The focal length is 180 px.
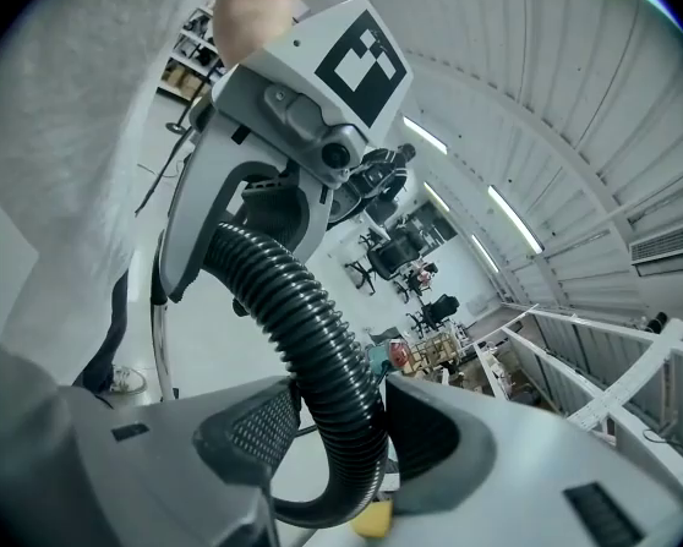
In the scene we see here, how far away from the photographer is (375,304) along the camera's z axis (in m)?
2.913

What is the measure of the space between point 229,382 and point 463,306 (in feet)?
21.439

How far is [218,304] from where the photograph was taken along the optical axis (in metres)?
1.068

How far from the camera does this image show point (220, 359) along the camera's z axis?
35.11 inches

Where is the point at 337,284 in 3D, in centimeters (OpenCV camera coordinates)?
(-5.4, 13.7, 229.9)

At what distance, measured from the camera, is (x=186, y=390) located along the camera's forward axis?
2.210 ft

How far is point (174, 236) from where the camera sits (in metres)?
0.071

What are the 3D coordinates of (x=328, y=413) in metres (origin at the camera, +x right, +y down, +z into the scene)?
(-0.008, 0.080, 0.090)

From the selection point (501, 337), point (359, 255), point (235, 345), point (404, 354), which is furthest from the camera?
point (359, 255)

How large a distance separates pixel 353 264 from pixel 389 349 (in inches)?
61.81

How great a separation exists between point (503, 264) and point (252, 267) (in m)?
6.021

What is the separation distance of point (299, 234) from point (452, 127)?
4102mm

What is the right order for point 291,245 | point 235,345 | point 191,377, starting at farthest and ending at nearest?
1. point 235,345
2. point 191,377
3. point 291,245

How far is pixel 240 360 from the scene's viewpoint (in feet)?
3.202

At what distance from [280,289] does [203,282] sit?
4.323 feet

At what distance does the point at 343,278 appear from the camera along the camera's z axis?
253.6 cm

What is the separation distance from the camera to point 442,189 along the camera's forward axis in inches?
195.74

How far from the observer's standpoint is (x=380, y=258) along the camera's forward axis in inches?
117.15

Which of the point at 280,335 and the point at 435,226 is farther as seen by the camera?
the point at 435,226

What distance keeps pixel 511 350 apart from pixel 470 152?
11.475 ft

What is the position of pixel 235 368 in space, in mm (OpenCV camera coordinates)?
(-624, 551, 923)

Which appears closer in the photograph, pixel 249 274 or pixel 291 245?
pixel 249 274
